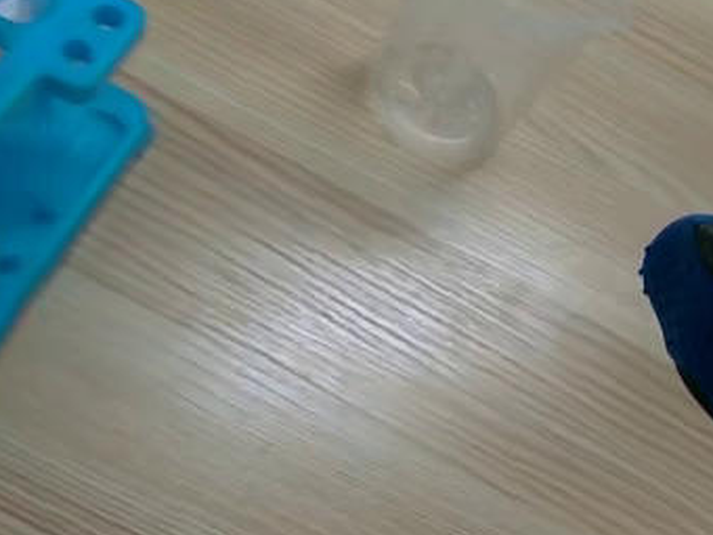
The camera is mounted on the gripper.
Question: Work out whether point x=1, y=263 or point x=646, y=59 is the more distant one.
Answer: point x=646, y=59

Question: What's the camera's distance to point x=68, y=462, in centimeters? No need to be exact. Number only.
Answer: 26

Question: How far back from the lens is point x=89, y=61, in centimeters? No need to be exact. Number only.
Answer: 24

Question: What is the distance between the camera and point x=303, y=265, in centimeters? No need to be exact. Number only.
Answer: 31

Question: Say whether point x=82, y=135 is located less than 60 centimeters from the camera that shot this.
Answer: yep

Question: How far are point x=82, y=135 and point x=290, y=166 from each other, in centimeters? No need to be exact. Number only.
Answer: 8

Question: Tell me how far into the scene point x=290, y=166 sits, measured from the camera. (in centimeters) No need to be exact. Number only.
Answer: 32

